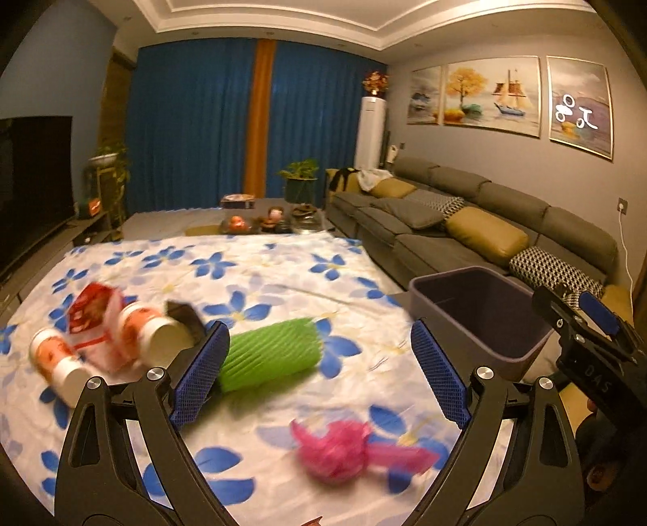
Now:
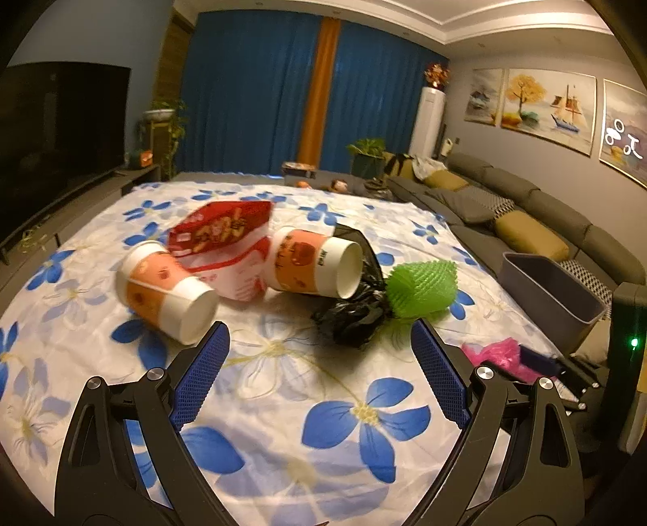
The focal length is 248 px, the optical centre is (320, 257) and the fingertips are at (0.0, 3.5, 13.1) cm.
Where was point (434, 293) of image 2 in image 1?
[266, 363]
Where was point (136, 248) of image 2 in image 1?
[38, 334]
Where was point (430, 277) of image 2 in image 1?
[253, 349]
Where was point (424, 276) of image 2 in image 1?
[242, 350]
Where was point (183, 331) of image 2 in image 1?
[67, 398]
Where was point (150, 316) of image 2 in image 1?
[51, 386]
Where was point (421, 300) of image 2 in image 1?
[241, 375]
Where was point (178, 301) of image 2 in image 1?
[58, 377]
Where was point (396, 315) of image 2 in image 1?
[222, 389]
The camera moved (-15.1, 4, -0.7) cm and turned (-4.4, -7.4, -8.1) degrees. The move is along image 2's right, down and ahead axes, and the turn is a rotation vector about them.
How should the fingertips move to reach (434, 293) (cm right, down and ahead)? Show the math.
In image 1: (266, 363)
Lens distortion: too large to triangulate
Estimated depth ~ 23.0 cm
Right of the camera ~ 11.6 cm
Down from the camera ~ 3.7 cm
From the fingertips = (right, down, depth) - fingertips = (11.6, 3.7, 23.0) - (0.0, 3.5, 13.1) = (11.6, 0.2, 9.9) cm
Would closing now pinch that exact spot? no
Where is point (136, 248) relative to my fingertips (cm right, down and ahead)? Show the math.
In image 1: (38, 334)
Lens distortion: too large to triangulate
Estimated depth ~ 16.7 cm
Right of the camera ~ -15.6 cm
Down from the camera ~ -0.8 cm
From the fingertips = (right, down, depth) - fingertips = (-15.6, -0.8, 16.7) - (0.0, 3.5, 13.1) = (-15.6, -4.3, 3.6) cm
Would closing now pinch that exact spot? no
